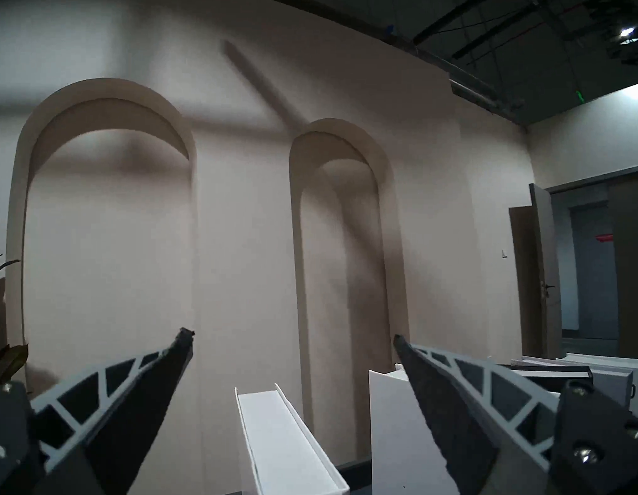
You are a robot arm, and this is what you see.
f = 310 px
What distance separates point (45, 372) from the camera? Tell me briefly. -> Around 1.11 m.
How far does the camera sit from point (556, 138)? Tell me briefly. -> Roughly 3.32 m from the viewpoint.
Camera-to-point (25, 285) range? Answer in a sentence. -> Its depth is about 1.12 m.
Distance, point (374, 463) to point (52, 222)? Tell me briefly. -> ~1.62 m
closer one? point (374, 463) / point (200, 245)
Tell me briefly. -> point (374, 463)
